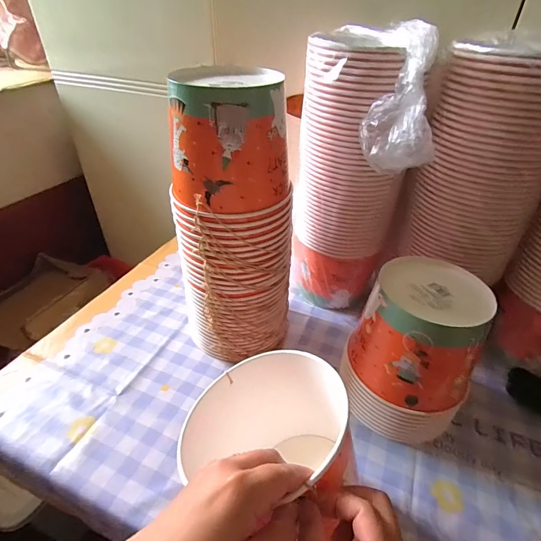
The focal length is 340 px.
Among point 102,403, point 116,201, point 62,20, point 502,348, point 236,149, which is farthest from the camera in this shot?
point 116,201

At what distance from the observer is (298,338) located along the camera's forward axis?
607 mm

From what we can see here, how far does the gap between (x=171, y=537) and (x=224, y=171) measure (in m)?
0.324

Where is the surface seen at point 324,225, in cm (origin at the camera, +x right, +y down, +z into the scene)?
(8.7, -7.2, 55.6)

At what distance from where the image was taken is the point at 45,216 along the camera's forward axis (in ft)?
3.500

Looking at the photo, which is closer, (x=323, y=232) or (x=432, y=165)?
(x=432, y=165)

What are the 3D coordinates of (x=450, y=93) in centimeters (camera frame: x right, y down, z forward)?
(22.1, -21.8, 42.4)

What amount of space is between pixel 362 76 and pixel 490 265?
0.318 metres

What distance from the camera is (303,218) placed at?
0.587 m

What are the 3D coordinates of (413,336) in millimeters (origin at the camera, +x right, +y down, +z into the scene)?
(157, 73, 380)

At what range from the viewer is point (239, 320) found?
19.83 inches

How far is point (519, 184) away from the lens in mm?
419

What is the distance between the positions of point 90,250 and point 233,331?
100.6 cm

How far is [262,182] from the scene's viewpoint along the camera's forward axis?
406 millimetres

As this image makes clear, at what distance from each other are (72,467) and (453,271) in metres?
0.537

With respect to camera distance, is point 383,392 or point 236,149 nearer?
point 236,149

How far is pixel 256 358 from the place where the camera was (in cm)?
39.9

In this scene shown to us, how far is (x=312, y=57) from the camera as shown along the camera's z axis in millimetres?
450

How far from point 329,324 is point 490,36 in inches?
19.08

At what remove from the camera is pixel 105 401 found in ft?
1.615

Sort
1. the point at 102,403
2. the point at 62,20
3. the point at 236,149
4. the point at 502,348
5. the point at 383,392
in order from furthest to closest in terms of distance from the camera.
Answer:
the point at 62,20
the point at 502,348
the point at 102,403
the point at 383,392
the point at 236,149

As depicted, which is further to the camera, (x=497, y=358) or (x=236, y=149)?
(x=497, y=358)

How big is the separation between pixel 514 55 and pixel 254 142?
0.288 meters
